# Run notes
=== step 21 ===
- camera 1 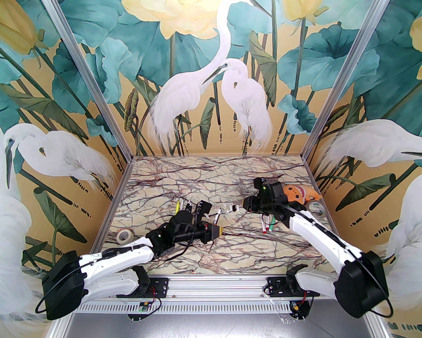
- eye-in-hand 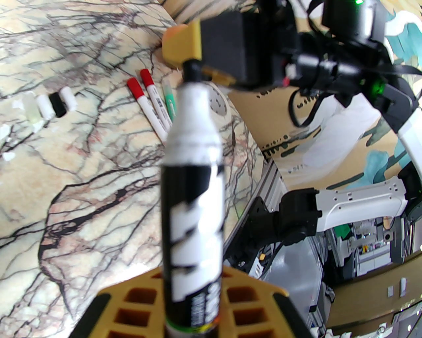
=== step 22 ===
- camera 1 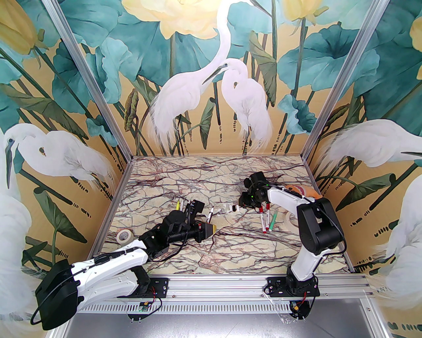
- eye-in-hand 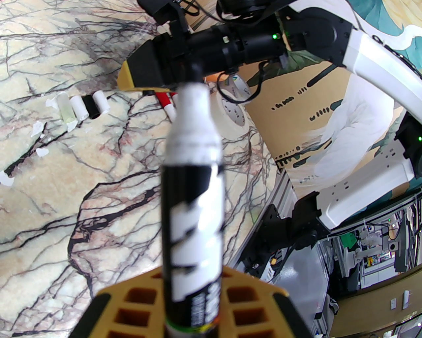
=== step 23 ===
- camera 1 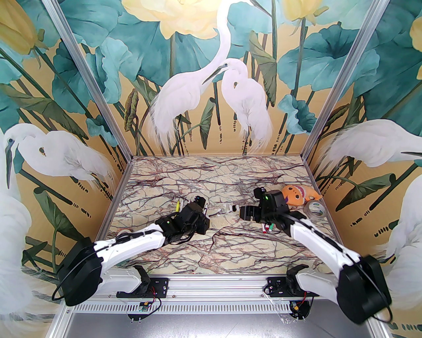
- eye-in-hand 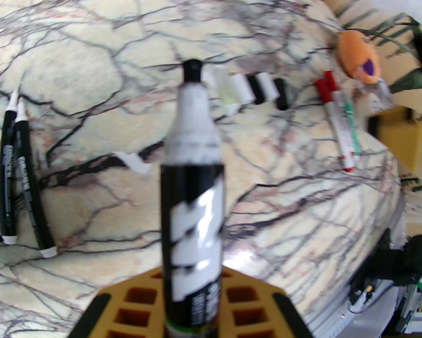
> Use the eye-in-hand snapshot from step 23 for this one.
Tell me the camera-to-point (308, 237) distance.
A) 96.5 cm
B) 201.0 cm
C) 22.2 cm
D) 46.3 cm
C
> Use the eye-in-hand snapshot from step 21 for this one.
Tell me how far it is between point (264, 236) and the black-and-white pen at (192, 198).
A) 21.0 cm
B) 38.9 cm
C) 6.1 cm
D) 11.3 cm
B
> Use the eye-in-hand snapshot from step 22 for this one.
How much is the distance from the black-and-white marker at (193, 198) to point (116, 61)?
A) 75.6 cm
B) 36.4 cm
B
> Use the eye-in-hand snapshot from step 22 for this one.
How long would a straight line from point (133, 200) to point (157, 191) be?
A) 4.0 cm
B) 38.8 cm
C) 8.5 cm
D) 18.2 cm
A
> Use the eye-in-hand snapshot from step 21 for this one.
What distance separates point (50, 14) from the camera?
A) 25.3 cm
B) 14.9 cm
A
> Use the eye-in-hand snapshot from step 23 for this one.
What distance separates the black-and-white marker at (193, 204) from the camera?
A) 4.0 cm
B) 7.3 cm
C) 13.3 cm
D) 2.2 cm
A
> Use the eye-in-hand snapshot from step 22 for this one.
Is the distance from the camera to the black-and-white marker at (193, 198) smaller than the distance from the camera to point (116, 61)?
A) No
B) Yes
B
